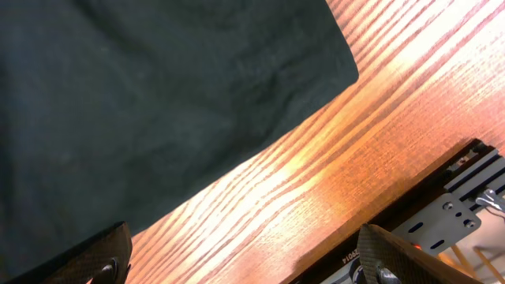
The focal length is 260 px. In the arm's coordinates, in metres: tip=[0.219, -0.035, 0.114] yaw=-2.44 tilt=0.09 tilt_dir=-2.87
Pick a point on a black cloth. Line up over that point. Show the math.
Black cloth: at (155, 87)
Going straight down, the gripper lands at: (238, 114)
Gap right in the image ≈ -0.063 m
Gap up in the image ≈ 0.023 m
Image right, in the arm's axes = (cos(yaw), sin(yaw)) = (cos(-2.44), sin(-2.44)) = (-0.764, -0.645)
Image up, in the arm's axes = (-sin(yaw), cos(yaw)) = (0.645, -0.764)
Move = gap right · image right + gap up · image up = -0.063 · (-0.764, -0.645) + 0.023 · (0.645, -0.764) = (0.063, 0.023) m
Target = tip + move = (0.219, -0.035) + (0.063, 0.023) = (0.282, -0.012) m
Length of the move = √(0.063² + 0.023²) = 0.067 m
Lined up already (within 0.02 m)? 0.067 ≥ 0.02, so no
